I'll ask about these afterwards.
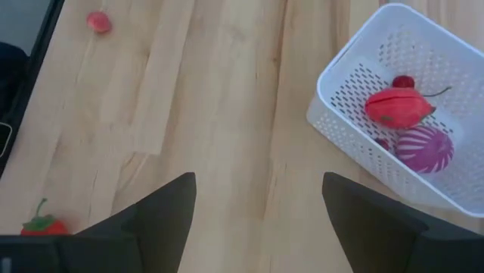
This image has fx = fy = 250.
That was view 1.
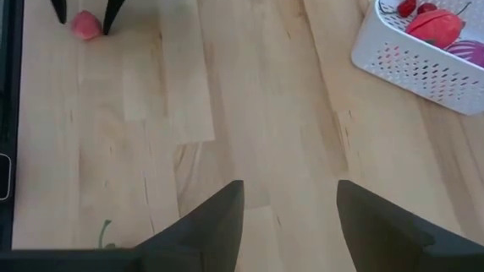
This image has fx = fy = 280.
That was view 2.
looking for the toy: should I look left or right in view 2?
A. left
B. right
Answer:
B.
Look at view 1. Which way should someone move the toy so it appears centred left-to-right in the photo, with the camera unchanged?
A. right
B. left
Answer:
B.
